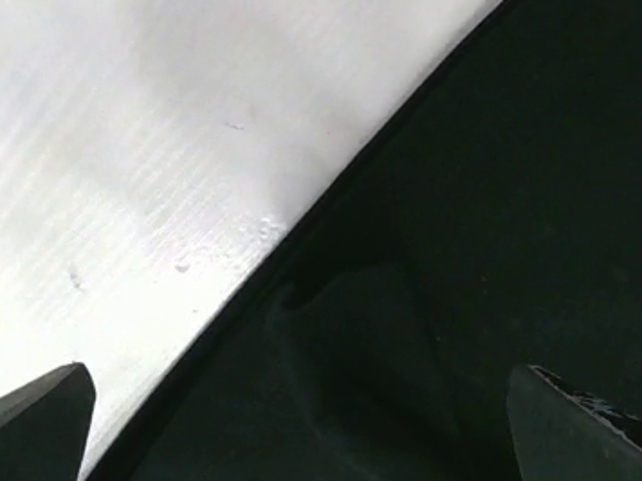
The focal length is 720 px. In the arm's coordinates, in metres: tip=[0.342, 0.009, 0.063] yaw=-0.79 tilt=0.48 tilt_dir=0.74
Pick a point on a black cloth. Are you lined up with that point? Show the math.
Black cloth: pixel (623, 197)
Going straight down, the gripper lands at: (294, 304)
Error right in the image ≈ 0.082 m
Error up in the image ≈ 0.030 m
Image right, in the arm's axes = (cos(yaw), sin(yaw)) = (cos(-0.79), sin(-0.79)) = (0.704, -0.710)
Image up, in the arm's axes = (-sin(yaw), cos(yaw)) = (0.710, 0.704)
Move = error right * image right + error up * image up = 0.082 * (0.704, -0.710) + 0.030 * (0.710, 0.704) = (0.079, -0.037) m
Target = tip + move = (0.342, 0.009) + (0.079, -0.037) = (0.421, -0.028) m
Length of the move = sqrt(0.079^2 + (-0.037)^2) = 0.087 m
Lined up (within 0.02 m)? 0.087 >= 0.02, so no
